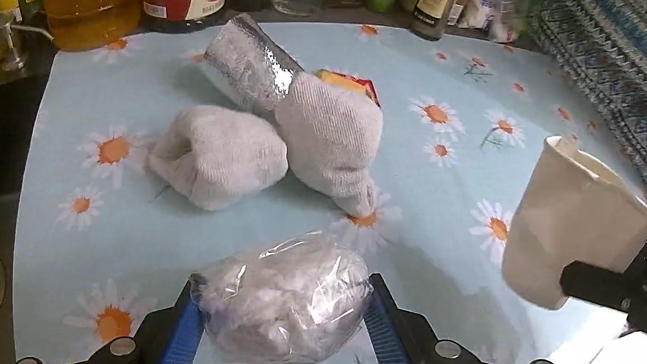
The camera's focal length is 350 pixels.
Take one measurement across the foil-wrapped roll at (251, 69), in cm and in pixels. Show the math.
Physical span ≈ 5.5 cm
Endpoints: (226, 95), (276, 44)
Span in the image = sqrt((276 - 226)^2 + (95 - 44)^2) = 71 px
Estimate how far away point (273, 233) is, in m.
0.23
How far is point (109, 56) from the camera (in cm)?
30.3
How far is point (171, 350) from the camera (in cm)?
7.8
